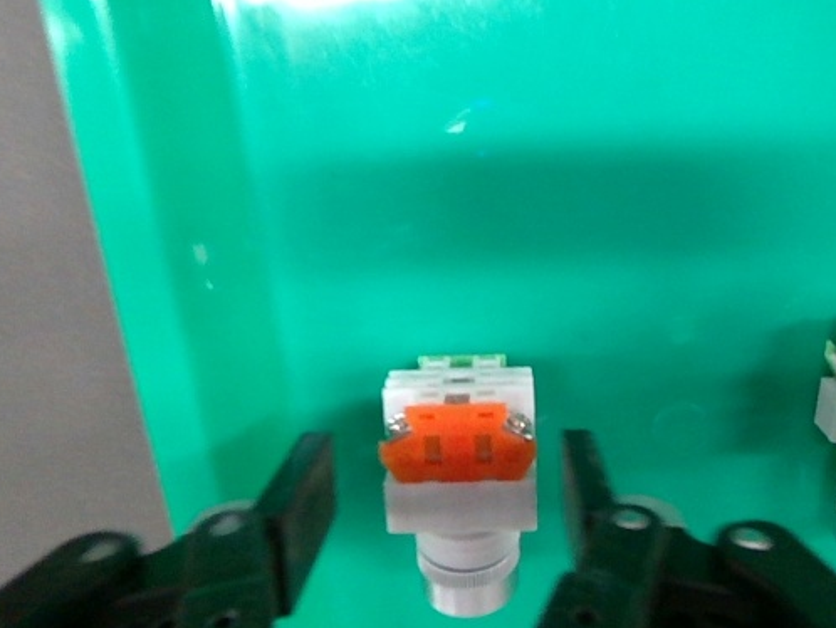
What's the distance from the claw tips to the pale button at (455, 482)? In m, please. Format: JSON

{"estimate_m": 0.014}

